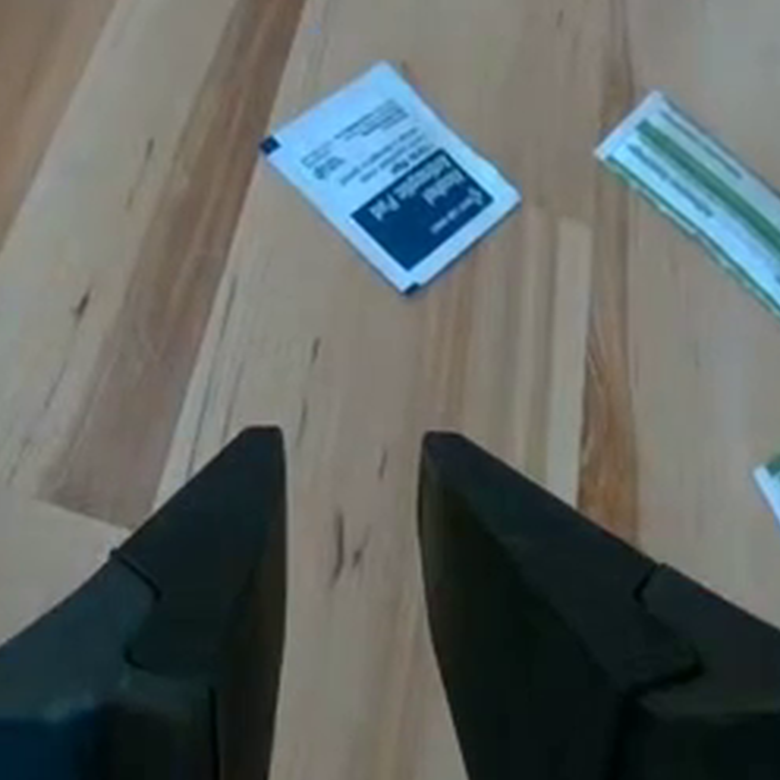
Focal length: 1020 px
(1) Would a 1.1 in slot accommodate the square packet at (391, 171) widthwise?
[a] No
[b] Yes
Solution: a
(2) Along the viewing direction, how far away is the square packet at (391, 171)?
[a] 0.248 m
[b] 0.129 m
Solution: a
